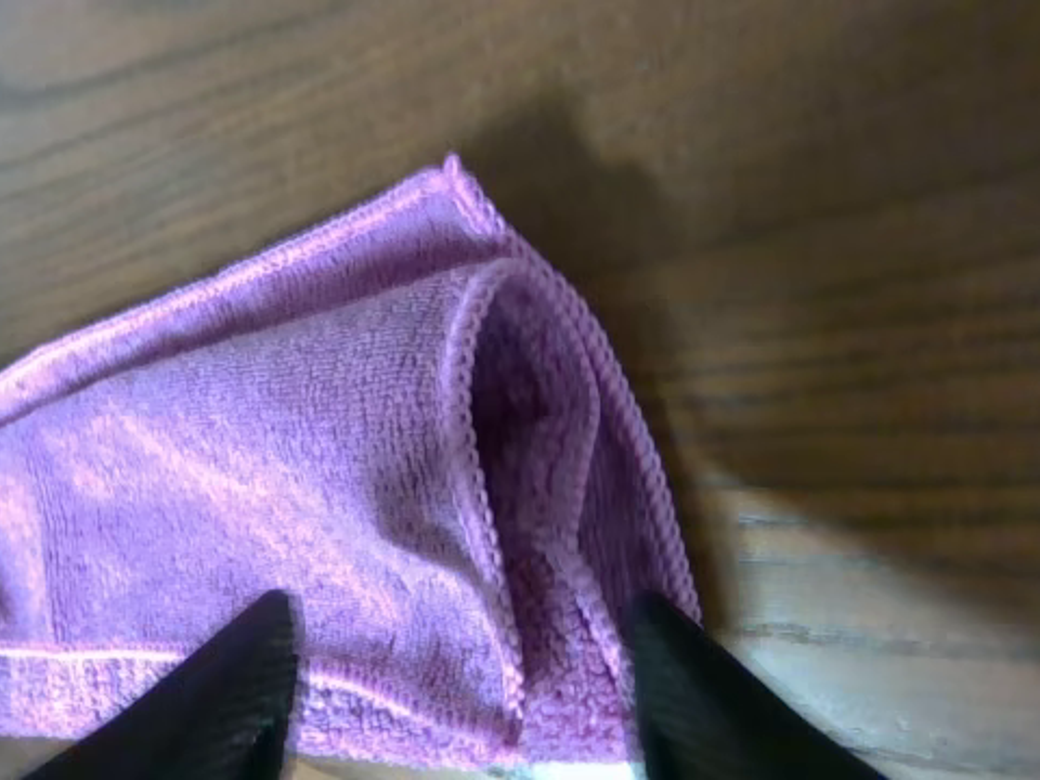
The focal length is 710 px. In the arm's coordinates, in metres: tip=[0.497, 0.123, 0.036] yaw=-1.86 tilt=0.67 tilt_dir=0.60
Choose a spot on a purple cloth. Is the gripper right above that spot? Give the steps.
Purple cloth: at (343, 432)
Going straight down, the gripper lands at: (502, 614)
Offset right in the picture ≈ -0.031 m
Offset up in the picture ≈ 0.026 m
Picture right, in the arm's axes = (cos(yaw), sin(yaw)) = (cos(-1.86), sin(-1.86)) = (-0.285, -0.958)
Picture up, in the arm's axes = (-sin(yaw), cos(yaw)) = (0.958, -0.285)
Move = offset right · picture right + offset up · picture up = -0.031 · (-0.285, -0.958) + 0.026 · (0.958, -0.285) = (0.034, 0.022) m
Goal = tip + move = (0.497, 0.123) + (0.034, 0.022) = (0.531, 0.145) m
Length of the move = √(0.034² + 0.022²) = 0.040 m
Lined up (within 0.02 m)? 0.040 ≥ 0.02, so no
